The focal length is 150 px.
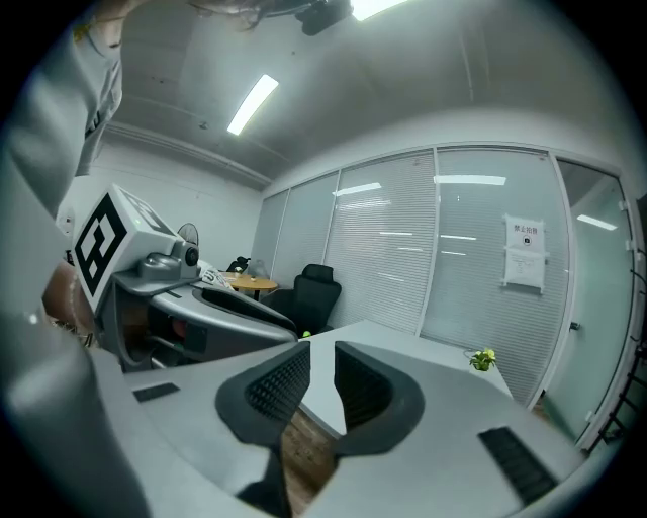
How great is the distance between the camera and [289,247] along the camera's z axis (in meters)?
2.072

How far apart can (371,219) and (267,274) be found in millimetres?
1774

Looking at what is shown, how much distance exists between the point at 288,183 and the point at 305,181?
477 mm

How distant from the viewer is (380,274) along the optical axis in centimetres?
123.9

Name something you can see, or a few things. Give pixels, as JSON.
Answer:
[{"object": "small potted plant", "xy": [483, 359]}]

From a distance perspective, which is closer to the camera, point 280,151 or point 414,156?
point 414,156

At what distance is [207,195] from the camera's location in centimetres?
225.0

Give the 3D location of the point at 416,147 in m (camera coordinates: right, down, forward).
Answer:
(0.852, -1.048, 1.106)

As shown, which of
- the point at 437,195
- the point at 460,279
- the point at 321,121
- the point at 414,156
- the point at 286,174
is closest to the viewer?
the point at 460,279

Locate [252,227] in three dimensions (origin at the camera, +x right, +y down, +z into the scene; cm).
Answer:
(-142.6, -64.8, 282.8)

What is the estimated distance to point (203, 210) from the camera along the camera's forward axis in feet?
7.330

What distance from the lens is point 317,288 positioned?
142.9 centimetres

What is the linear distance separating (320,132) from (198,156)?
6.697 feet

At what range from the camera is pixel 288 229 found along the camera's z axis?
7.059 ft

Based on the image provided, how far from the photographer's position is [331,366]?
0.523 metres

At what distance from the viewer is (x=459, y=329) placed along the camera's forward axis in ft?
2.587

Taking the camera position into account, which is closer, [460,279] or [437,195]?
[460,279]

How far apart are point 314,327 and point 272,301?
48.4cm
